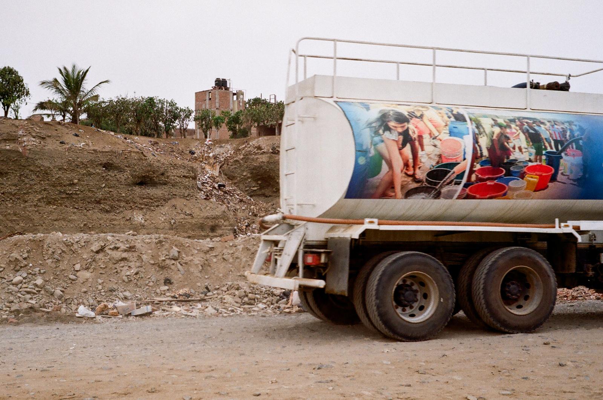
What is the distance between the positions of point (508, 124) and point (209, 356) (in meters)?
5.25

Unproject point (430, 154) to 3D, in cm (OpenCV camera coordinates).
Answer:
(173, -61, 830)

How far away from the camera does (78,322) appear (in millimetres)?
10961

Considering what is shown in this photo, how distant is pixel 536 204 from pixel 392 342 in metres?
3.04

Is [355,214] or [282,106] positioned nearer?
[355,214]

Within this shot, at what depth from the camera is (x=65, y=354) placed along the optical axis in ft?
24.8

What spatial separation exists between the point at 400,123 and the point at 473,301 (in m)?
2.70

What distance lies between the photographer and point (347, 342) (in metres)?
8.15

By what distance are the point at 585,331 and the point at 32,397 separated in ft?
23.8

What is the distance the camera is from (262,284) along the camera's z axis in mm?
8500

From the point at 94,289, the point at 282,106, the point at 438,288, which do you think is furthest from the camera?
the point at 282,106

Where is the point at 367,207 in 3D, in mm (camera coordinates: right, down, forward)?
(878, 96, 8250)

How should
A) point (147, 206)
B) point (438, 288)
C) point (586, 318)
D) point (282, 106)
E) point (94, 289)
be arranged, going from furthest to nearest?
point (282, 106) → point (147, 206) → point (94, 289) → point (586, 318) → point (438, 288)

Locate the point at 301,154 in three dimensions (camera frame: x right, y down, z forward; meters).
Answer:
(0.00, -0.64, 8.71)

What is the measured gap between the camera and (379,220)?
8.16m

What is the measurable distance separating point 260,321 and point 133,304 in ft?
9.14

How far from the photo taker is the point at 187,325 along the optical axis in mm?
9953

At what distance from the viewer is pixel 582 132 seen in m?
9.22

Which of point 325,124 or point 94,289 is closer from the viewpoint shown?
point 325,124

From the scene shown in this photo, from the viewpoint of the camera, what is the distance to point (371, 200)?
8.20 metres

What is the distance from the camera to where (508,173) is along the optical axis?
28.6 feet

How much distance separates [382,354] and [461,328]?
8.53ft

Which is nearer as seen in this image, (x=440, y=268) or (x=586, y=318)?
(x=440, y=268)
